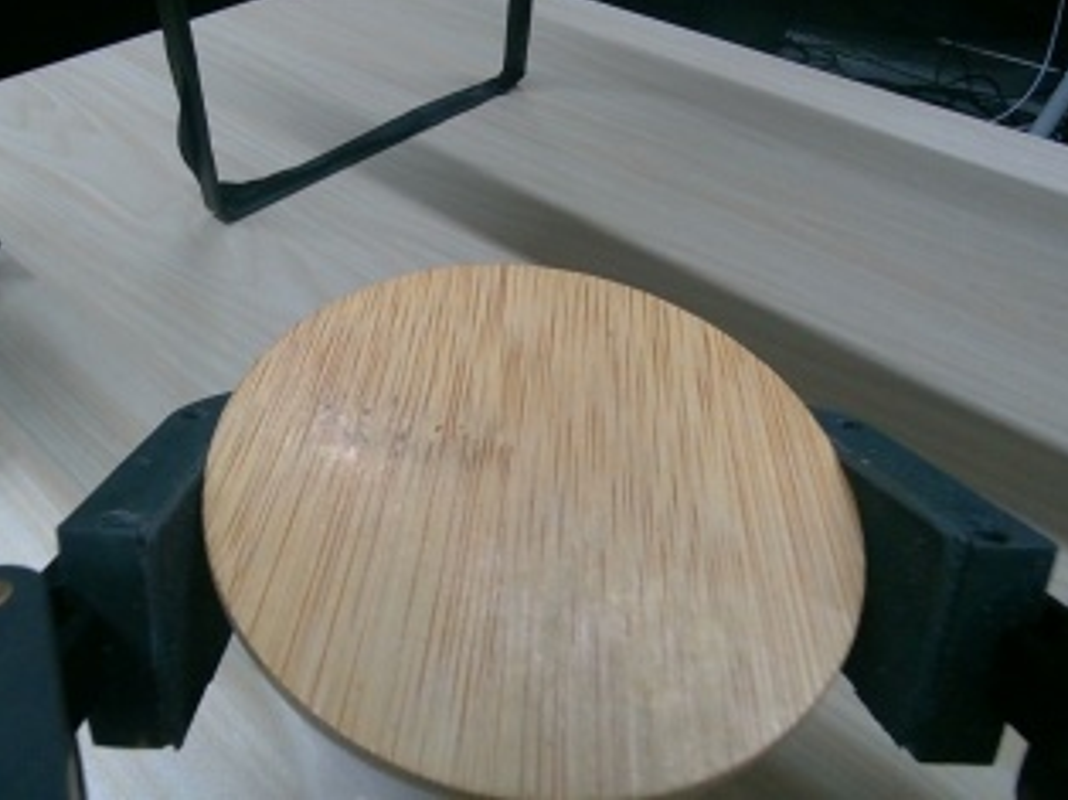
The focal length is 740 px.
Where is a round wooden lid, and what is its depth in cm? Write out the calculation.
Pixel: (528, 519)
Endpoints: (205, 531), (858, 531)
Apparent size = 858 - 205 = 653 px
True size ≈ 6.5 cm
Distance = focal length × true size / apparent size = 740 × 6.5 / 653 = 7.4 cm
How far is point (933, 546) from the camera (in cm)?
6.8
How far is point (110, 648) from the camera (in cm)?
6.8
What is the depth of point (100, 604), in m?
0.066
